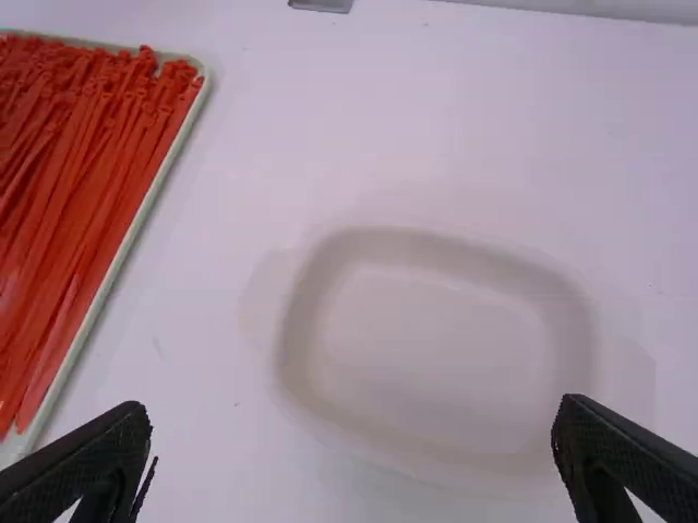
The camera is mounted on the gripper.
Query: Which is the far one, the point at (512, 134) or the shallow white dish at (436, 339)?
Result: the point at (512, 134)
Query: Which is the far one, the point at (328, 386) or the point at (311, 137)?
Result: the point at (311, 137)
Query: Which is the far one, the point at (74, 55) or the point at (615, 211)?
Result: the point at (74, 55)
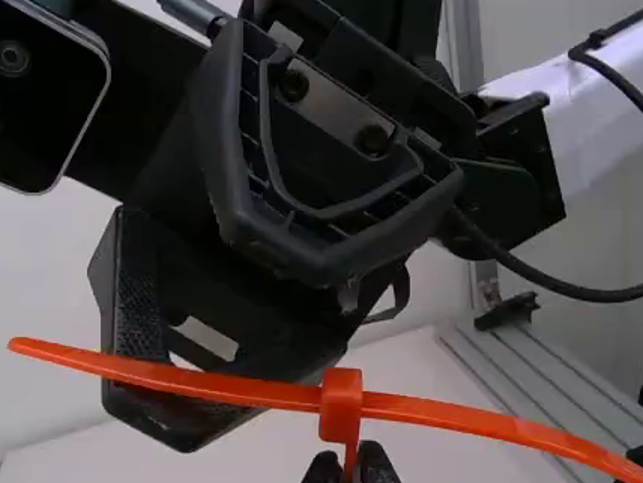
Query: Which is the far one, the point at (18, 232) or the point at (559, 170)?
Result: the point at (18, 232)
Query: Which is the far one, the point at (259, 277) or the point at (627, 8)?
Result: the point at (627, 8)
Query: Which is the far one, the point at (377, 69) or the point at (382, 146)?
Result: the point at (377, 69)
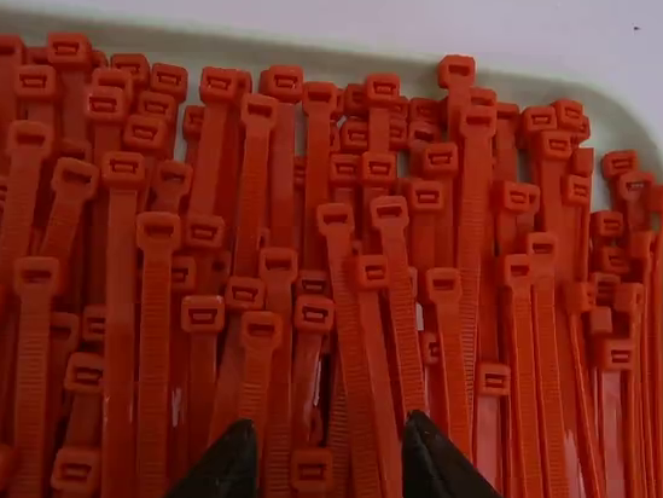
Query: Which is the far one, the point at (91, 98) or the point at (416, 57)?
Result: the point at (416, 57)
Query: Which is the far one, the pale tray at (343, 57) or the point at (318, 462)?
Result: the pale tray at (343, 57)
